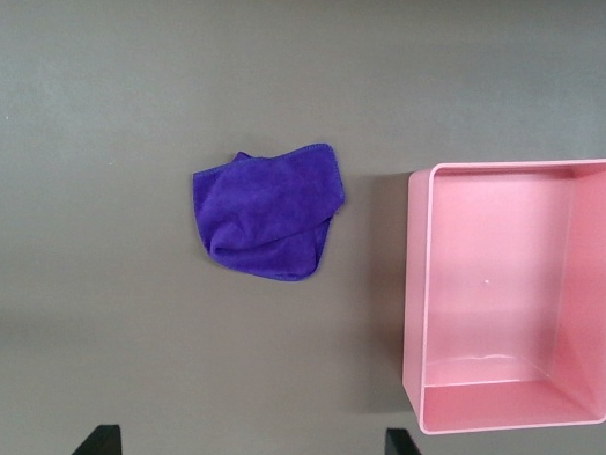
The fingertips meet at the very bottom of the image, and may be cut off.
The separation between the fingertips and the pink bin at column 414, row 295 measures 17 inches.
